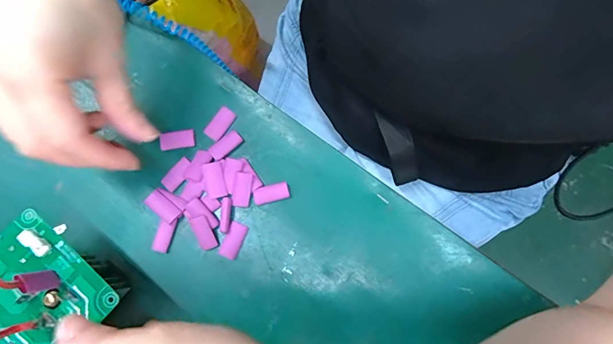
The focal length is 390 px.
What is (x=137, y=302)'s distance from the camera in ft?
0.877

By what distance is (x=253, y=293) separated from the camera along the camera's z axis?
0.274m

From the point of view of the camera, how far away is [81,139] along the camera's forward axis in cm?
21.1

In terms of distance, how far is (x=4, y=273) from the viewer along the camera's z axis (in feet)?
0.741

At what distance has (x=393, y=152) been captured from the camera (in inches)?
14.19

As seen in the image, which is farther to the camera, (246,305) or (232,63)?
(232,63)

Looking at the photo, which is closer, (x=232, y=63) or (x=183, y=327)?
(x=183, y=327)

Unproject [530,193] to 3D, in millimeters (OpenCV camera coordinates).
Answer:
(246, 24, 433)

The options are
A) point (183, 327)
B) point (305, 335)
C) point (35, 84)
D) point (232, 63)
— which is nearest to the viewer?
point (183, 327)

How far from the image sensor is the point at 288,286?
274 millimetres

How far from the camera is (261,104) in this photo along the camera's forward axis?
0.297m

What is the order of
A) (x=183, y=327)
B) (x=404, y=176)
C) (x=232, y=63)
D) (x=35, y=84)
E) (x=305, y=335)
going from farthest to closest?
(x=232, y=63)
(x=404, y=176)
(x=305, y=335)
(x=35, y=84)
(x=183, y=327)

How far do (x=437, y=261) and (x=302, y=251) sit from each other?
9.4cm

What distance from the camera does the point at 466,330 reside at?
26.3cm

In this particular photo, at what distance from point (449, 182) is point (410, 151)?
72mm

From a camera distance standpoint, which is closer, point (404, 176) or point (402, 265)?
point (402, 265)

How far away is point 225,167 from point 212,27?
1.425 feet

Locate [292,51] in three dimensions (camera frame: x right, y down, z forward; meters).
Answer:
(-0.017, -0.146, 0.473)

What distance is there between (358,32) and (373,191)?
10.9 cm

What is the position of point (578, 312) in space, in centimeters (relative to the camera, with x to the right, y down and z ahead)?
(15.1, 7.8, 21.8)

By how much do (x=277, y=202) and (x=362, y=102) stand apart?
14.3 cm

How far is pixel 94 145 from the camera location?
8.63 inches

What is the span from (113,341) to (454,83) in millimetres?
195
